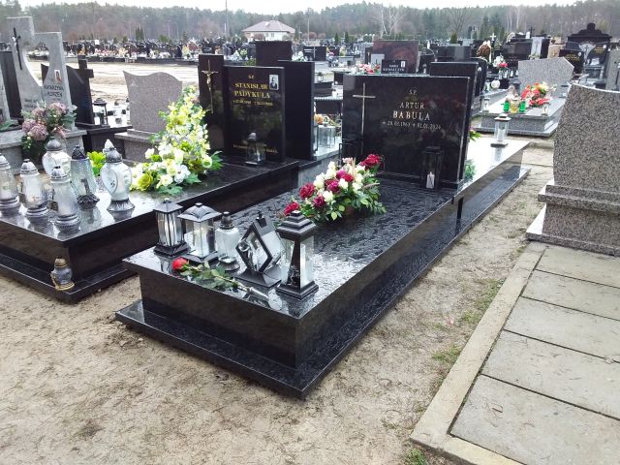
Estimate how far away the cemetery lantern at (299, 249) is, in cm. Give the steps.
Edge pixels: (297, 210), (297, 299)
True span ~ 37.5 cm
Span in pixels = 299 - 210 = 89 px
Focal length ~ 500 px
Distance from the camera = focal length * true span / span in pixels = 500 * 37.5 / 89 = 210.7 cm
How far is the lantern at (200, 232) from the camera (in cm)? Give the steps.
Edge pixels: (199, 202), (199, 263)
True span ~ 26.5 cm
Span in pixels = 263 - 202 = 61 px
Distance from the camera = focal length * true span / span in pixels = 500 * 26.5 / 61 = 217.2 cm
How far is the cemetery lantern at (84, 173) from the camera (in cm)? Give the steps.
Edge pixels: (74, 147), (91, 207)
True span ~ 39.5 cm
Span in pixels = sqrt((91 - 74)**2 + (207 - 147)**2) = 62 px
Distance from the camera = focal length * true span / span in pixels = 500 * 39.5 / 62 = 318.5 cm
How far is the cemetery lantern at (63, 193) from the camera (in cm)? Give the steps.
Edge pixels: (59, 164), (65, 229)
True span ~ 34.1 cm
Span in pixels = sqrt((65 - 59)**2 + (229 - 164)**2) = 65 px
Distance from the camera = focal length * true span / span in pixels = 500 * 34.1 / 65 = 262.3 cm
